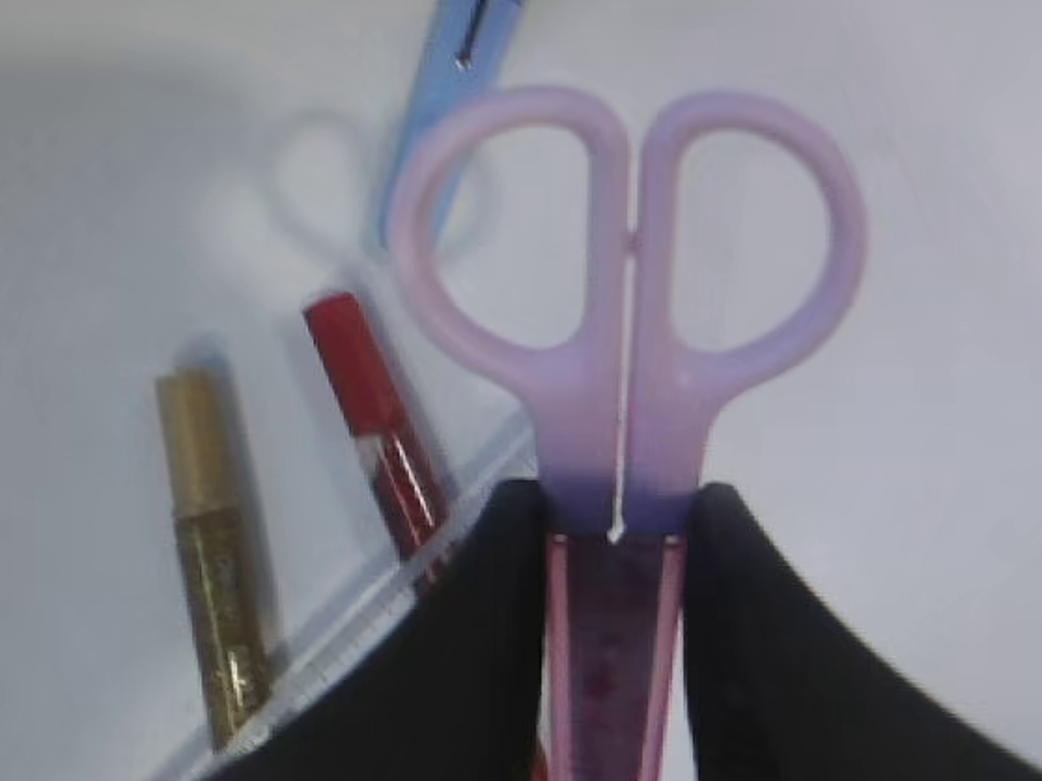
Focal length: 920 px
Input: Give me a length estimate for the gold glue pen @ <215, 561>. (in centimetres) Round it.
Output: 8
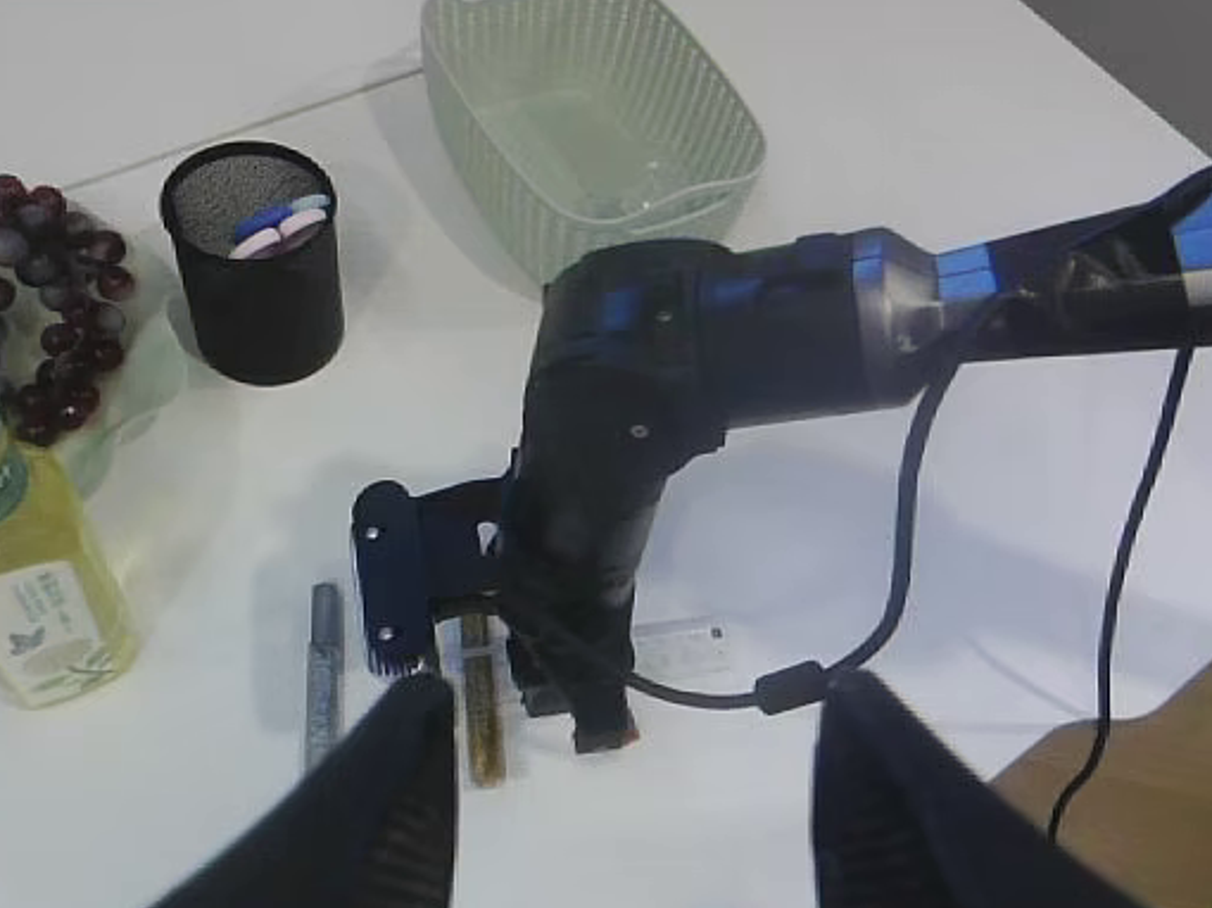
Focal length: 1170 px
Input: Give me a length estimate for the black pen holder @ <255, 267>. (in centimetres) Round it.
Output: 13
